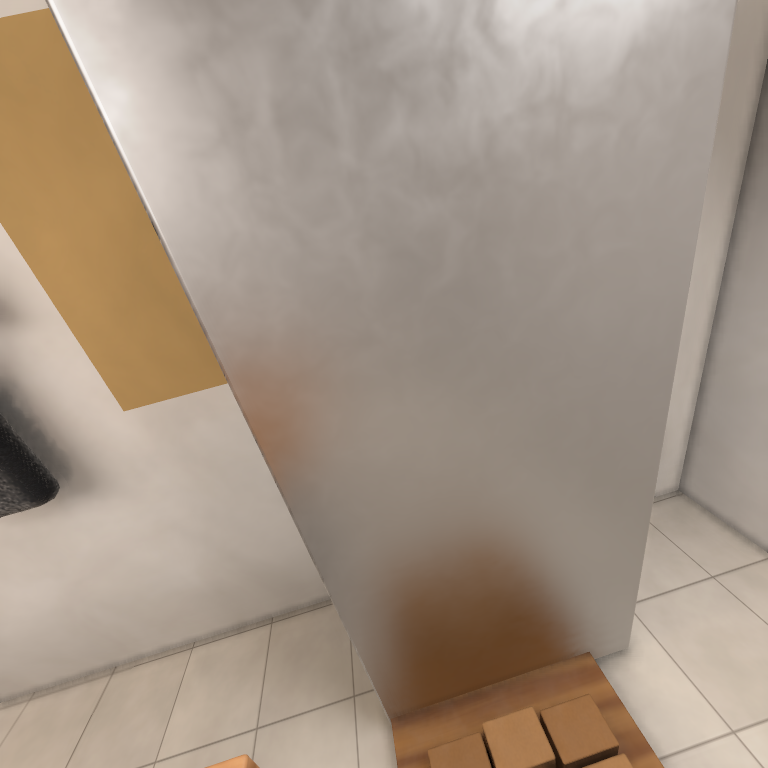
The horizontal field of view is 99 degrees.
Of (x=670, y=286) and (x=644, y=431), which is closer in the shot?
(x=670, y=286)

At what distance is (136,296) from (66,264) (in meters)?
0.140

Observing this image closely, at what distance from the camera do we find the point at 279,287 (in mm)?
416

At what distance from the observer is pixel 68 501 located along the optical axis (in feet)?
3.081

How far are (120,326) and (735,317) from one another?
1.709 m

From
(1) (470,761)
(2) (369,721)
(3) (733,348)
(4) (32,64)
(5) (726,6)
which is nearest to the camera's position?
(5) (726,6)

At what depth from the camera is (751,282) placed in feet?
3.060

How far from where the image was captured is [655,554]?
1.161 m

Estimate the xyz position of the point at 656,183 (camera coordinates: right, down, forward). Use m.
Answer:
(0.367, -0.270, 0.442)

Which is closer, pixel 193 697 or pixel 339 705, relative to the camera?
pixel 339 705

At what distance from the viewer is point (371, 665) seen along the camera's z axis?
77.3 centimetres

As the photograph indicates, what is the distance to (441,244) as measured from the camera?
427 mm

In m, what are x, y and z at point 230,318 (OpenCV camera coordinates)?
(-0.197, -0.084, 0.421)

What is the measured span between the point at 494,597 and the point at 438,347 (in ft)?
2.048

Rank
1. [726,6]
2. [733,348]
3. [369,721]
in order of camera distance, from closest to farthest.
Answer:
[726,6]
[369,721]
[733,348]

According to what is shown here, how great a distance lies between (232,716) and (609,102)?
1.676 metres

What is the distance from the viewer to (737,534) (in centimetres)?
115.9

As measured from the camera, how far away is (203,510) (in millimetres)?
1025

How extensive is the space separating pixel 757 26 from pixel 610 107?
842mm

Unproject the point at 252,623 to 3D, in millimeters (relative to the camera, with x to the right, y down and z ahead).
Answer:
(-506, 922, 1262)

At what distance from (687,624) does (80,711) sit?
78.18 inches

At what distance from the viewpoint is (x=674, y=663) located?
90.1cm

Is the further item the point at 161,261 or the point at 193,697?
the point at 193,697
